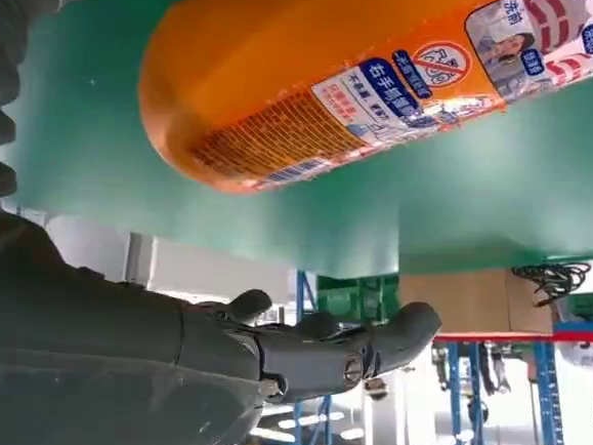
Point <470, 321> is at a depth of 70.1 cm.
Out of point <142, 25> and point <460, 306>, closest to the camera is point <142, 25>.
Point <512, 284> and point <146, 19> differ in depth, and the closer of them is point <146, 19>.
Taking depth into account, point <460, 306> and point <146, 19> are 65.9 cm apart.
